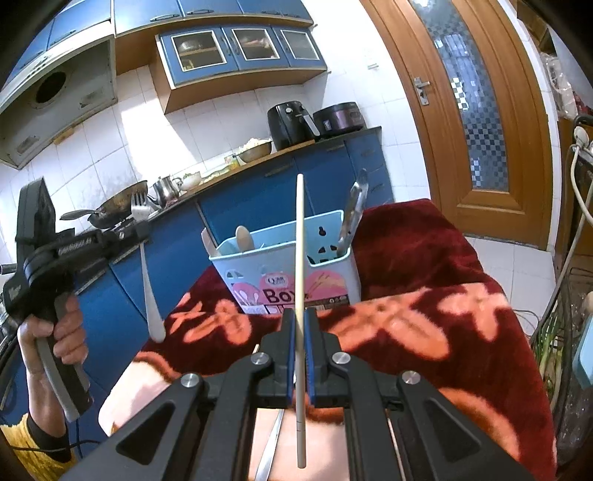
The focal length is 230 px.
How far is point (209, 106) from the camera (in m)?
1.085
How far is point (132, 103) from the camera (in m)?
0.793
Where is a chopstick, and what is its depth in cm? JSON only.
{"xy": [301, 259], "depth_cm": 13.3}
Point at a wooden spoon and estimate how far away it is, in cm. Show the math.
Location: (244, 238)
Edge pixels: (240, 225), (247, 251)
Size in pixels = sqrt((247 - 240)**2 + (251 - 225)**2) = 27 px
Physical size ~ 3.3 cm
Distance = focal length * physical size / size in pixels = 230 * 3.3 / 27 = 28.1 cm
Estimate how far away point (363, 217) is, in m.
0.505
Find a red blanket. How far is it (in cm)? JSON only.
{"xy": [426, 315], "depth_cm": 21.4}
